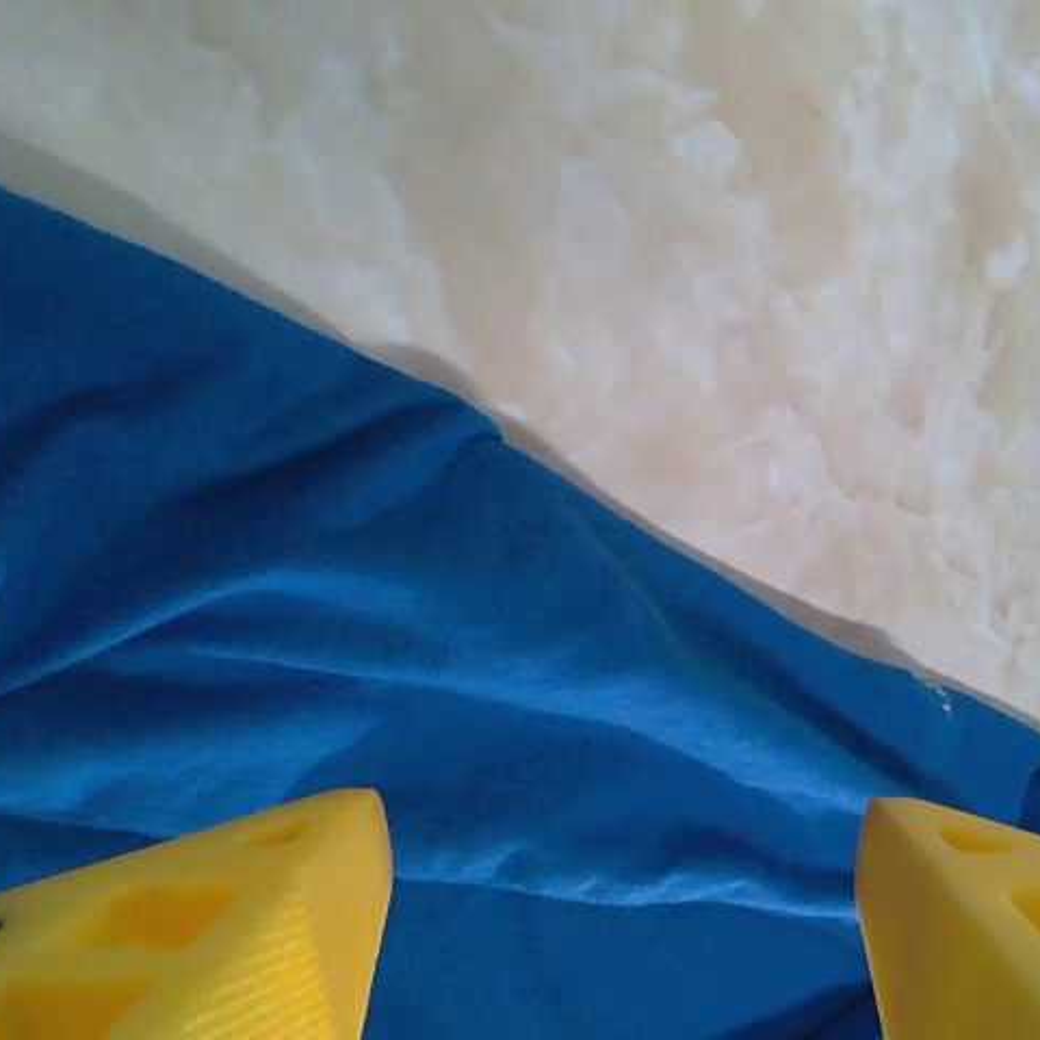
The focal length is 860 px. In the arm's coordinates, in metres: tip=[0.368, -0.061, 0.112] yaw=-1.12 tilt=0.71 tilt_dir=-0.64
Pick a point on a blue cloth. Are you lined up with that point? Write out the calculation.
Blue cloth: pixel (252, 573)
Spot straight below the gripper: (356, 660)
Offset right in the image ≈ -0.017 m
Offset up in the image ≈ 0.018 m
Image right, in the arm's axes = (cos(yaw), sin(yaw)) = (cos(-1.12), sin(-1.12)) = (0.436, -0.900)
Image up, in the arm's axes = (-sin(yaw), cos(yaw)) = (0.900, 0.436)
Move = offset right · image right + offset up · image up = -0.017 · (0.436, -0.900) + 0.018 · (0.900, 0.436) = (0.009, 0.023) m
New position = tip + move = (0.368, -0.061) + (0.009, 0.023) = (0.377, -0.038) m
Length of the move = √(0.009² + 0.023²) = 0.025 m
Lined up (within 0.02 m)? 0.025 ≥ 0.02, so no
